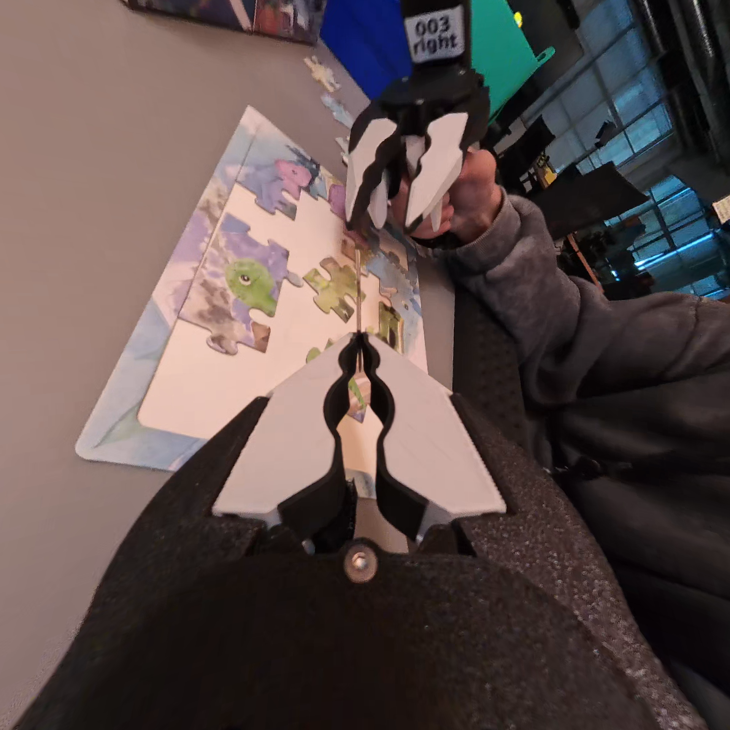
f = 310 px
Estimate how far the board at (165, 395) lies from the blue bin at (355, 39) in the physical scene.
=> I'd say 57.8 cm.
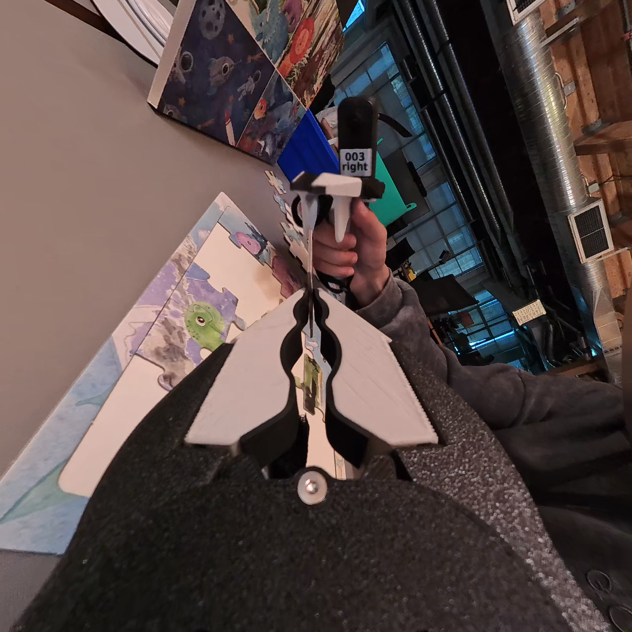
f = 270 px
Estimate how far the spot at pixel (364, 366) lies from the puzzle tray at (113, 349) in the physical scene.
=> I'd say 12.1 cm.
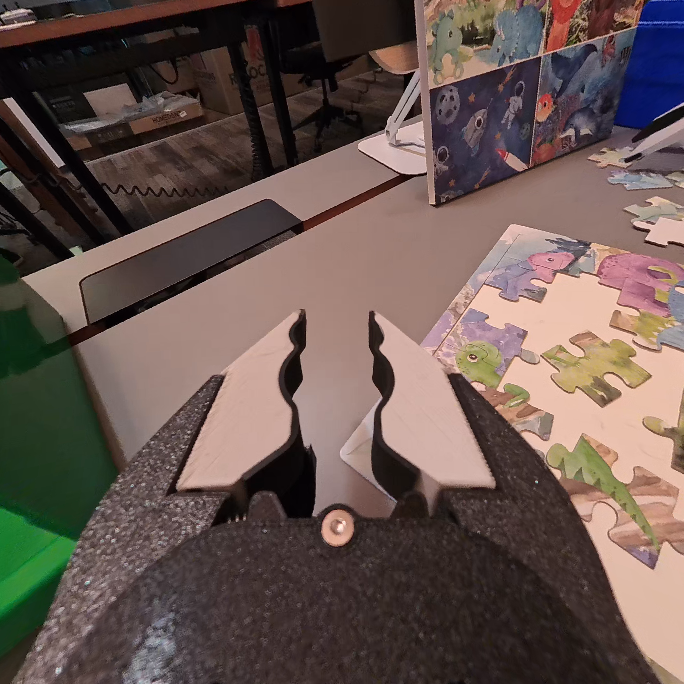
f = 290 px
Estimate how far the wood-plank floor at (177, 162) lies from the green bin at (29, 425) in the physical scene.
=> I'd say 310.3 cm.
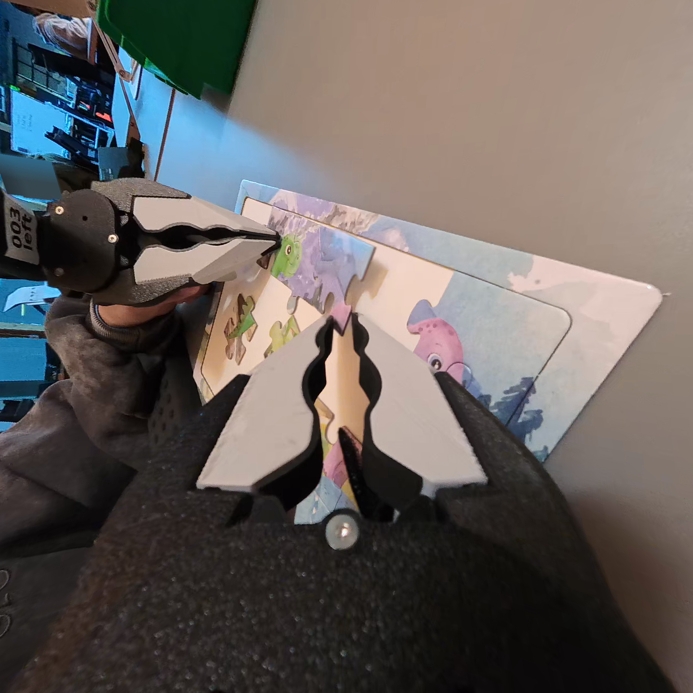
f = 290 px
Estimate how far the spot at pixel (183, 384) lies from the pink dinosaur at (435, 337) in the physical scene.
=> I'd say 30.5 cm.
